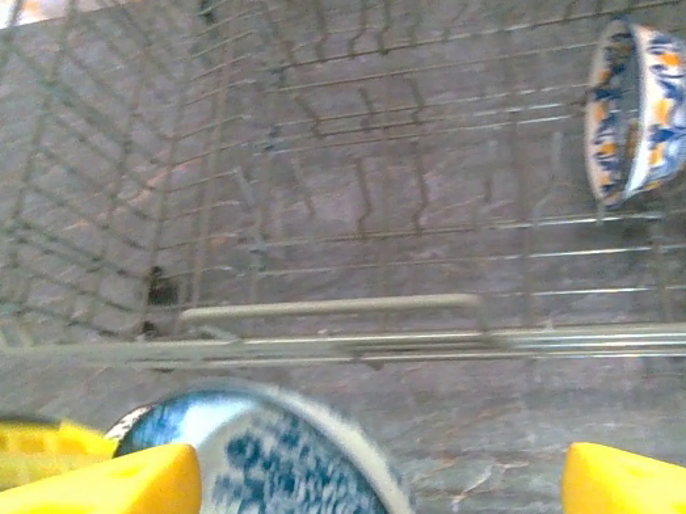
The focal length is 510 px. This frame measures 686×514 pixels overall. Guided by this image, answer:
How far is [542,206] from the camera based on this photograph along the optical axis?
1.351ft

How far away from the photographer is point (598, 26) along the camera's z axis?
18.01 inches

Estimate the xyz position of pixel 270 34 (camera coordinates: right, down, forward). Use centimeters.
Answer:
(-7.8, -24.4, 57.6)

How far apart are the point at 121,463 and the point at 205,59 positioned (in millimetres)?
584

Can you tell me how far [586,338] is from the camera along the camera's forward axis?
219 millimetres

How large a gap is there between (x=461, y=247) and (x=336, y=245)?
10.9cm

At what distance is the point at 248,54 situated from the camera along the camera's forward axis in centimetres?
57.3

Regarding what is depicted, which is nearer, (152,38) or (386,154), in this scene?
(386,154)

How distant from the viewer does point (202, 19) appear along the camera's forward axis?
62.3 centimetres

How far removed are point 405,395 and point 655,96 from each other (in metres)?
0.259

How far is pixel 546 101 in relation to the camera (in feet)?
1.461

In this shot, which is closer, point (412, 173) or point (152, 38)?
point (412, 173)

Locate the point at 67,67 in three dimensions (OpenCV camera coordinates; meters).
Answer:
(-0.340, -0.234, 0.663)

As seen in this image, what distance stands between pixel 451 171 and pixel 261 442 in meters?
0.324

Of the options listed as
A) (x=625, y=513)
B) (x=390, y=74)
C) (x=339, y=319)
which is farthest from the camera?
(x=390, y=74)

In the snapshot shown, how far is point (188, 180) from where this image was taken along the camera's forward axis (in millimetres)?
537

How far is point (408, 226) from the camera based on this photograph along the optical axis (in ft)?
1.449

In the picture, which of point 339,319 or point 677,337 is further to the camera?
point 339,319

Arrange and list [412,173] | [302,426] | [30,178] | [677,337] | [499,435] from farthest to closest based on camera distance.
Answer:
[30,178]
[412,173]
[499,435]
[677,337]
[302,426]

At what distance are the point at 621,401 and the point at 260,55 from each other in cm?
48.5

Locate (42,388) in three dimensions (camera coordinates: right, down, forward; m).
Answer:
(-0.282, 0.124, 0.494)

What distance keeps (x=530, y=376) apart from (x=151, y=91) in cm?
50.6

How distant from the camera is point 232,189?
1.687ft
